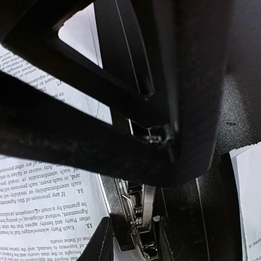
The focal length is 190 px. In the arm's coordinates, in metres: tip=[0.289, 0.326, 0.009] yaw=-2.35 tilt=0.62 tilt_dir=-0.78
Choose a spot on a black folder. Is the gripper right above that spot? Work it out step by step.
Black folder: pixel (184, 217)
Spot straight below the gripper: (136, 222)
Gap right in the picture ≈ 0.028 m
Gap up in the picture ≈ 0.001 m
Picture right, in the arm's axes = (cos(yaw), sin(yaw)) = (cos(-2.35), sin(-2.35)) = (-0.703, -0.711)
Picture up, in the arm's axes = (-sin(yaw), cos(yaw)) = (0.711, -0.703)
Move = gap right × picture right + gap up × picture up = 0.028 × (-0.703, -0.711) + 0.001 × (0.711, -0.703) = (-0.019, -0.021) m
Target = tip + move = (0.289, 0.326) + (-0.019, -0.021) = (0.270, 0.305) m
Length of the move = √((-0.019)² + (-0.021)²) = 0.028 m
Lined up (within 0.02 m)? 0.028 ≥ 0.02, so no
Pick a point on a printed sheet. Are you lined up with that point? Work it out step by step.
Printed sheet: pixel (19, 206)
Spot straight below the gripper: (136, 222)
Gap right in the picture ≈ -0.077 m
Gap up in the picture ≈ 0.004 m
Picture right, in the arm's axes = (cos(yaw), sin(yaw)) = (cos(-2.35), sin(-2.35)) = (-0.703, -0.711)
Picture up, in the arm's axes = (-sin(yaw), cos(yaw)) = (0.711, -0.703)
Move = gap right × picture right + gap up × picture up = -0.077 × (-0.703, -0.711) + 0.004 × (0.711, -0.703) = (0.057, 0.052) m
Target = tip + move = (0.289, 0.326) + (0.057, 0.052) = (0.346, 0.378) m
Length of the move = √(0.057² + 0.052²) = 0.077 m
Lined up (within 0.02 m)? 0.077 ≥ 0.02, so no
